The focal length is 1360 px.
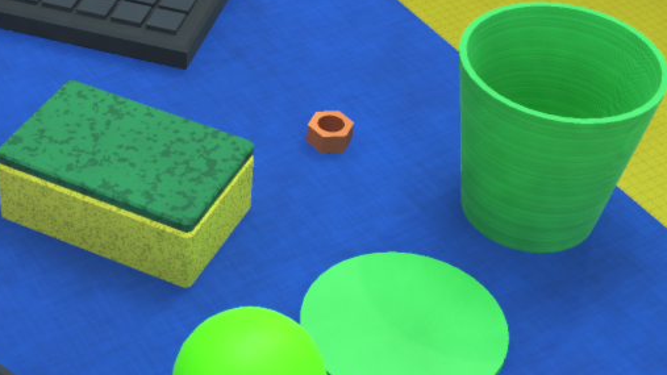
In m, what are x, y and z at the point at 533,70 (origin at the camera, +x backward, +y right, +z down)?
(-0.620, 0.090, -0.053)

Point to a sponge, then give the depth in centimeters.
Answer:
[126,182], 55.8 centimeters

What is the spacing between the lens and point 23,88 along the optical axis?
26.07 inches

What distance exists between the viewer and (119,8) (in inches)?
27.26

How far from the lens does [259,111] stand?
0.665 metres

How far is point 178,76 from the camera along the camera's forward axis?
680 mm

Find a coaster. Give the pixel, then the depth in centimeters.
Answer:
[405, 330], 55.5 centimeters

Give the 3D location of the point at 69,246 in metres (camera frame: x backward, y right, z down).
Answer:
(-0.580, -0.114, 0.026)

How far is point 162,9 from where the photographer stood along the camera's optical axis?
69.5cm

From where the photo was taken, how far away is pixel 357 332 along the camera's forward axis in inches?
21.73

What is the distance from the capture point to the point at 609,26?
0.601m

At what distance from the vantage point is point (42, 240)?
1.909 ft
